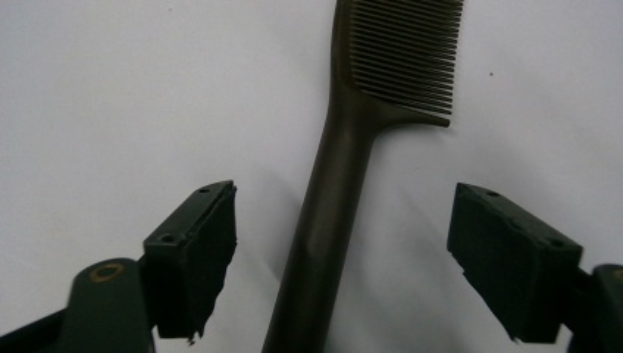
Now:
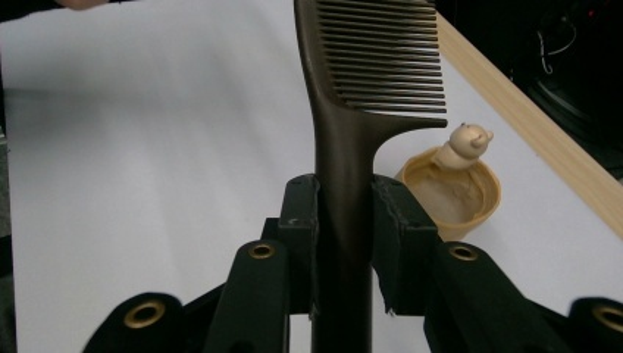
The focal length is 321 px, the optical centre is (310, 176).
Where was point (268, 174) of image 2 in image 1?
out of view
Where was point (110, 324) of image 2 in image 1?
on the gripper
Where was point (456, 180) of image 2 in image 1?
out of view
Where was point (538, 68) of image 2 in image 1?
out of view
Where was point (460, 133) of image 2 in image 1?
out of view
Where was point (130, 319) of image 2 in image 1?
on the gripper
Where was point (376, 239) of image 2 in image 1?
on the gripper
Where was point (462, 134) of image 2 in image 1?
out of view
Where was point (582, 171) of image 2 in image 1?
out of view
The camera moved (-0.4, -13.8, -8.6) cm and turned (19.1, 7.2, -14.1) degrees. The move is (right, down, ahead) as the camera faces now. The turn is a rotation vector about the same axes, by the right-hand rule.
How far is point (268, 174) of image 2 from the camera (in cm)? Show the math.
Same point in image 1: out of view, so can't triangulate
Depth ≈ 30.8 cm
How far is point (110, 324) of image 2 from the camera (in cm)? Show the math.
Same point in image 1: it moves with the camera, so can't triangulate
Depth ≈ 5.3 cm
